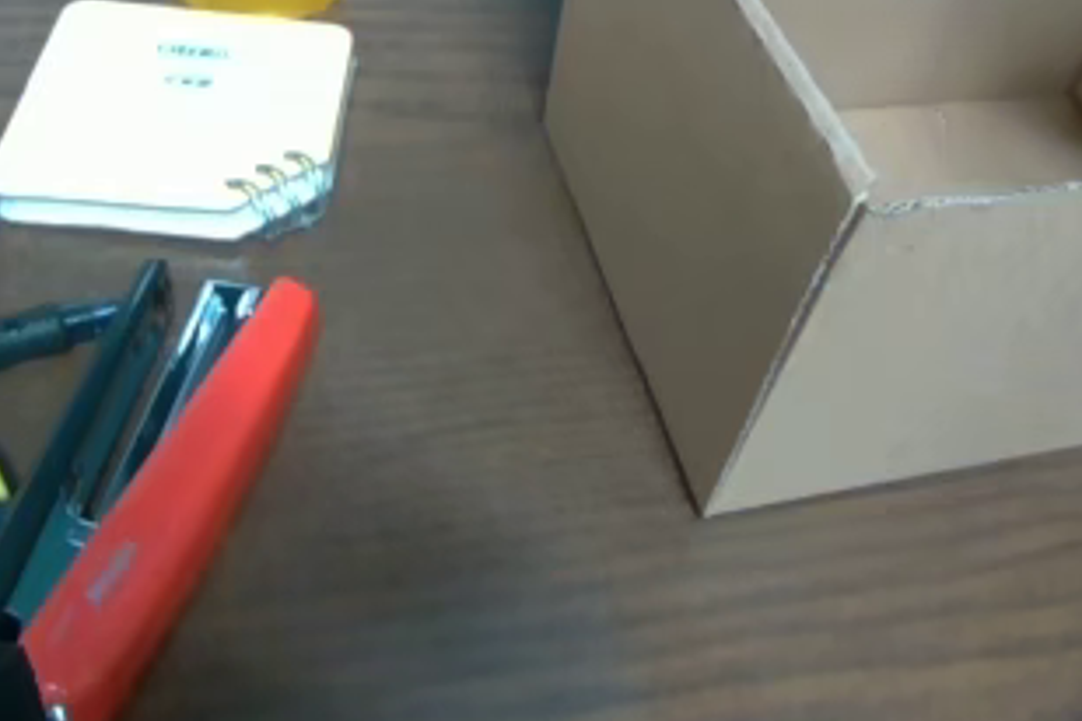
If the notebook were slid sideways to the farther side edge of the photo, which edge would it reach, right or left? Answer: right
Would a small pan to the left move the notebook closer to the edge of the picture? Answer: no
